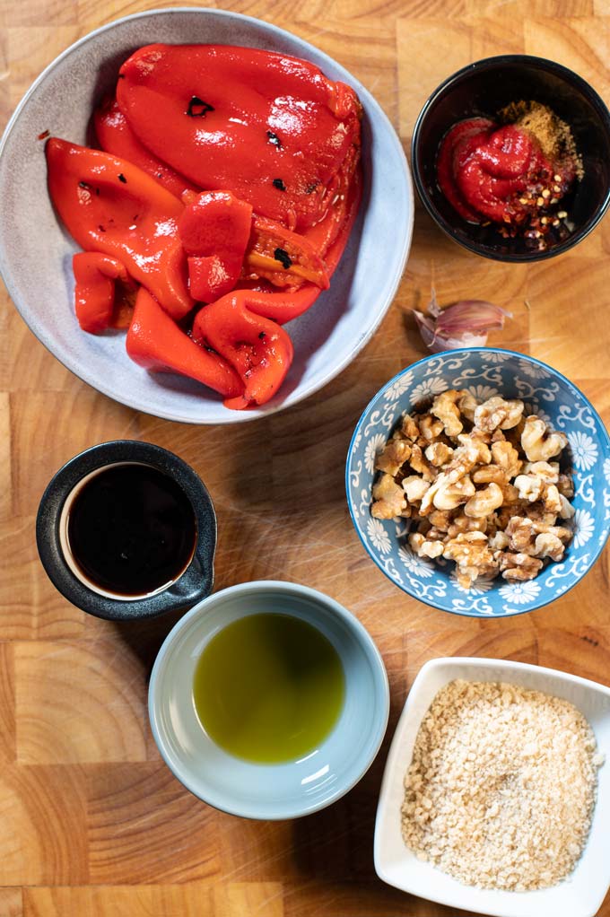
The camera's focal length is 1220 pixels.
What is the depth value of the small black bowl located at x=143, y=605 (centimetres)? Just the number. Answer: 54.2
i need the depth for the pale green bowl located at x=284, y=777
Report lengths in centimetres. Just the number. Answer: 57.5
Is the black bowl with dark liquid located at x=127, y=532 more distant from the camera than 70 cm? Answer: No.
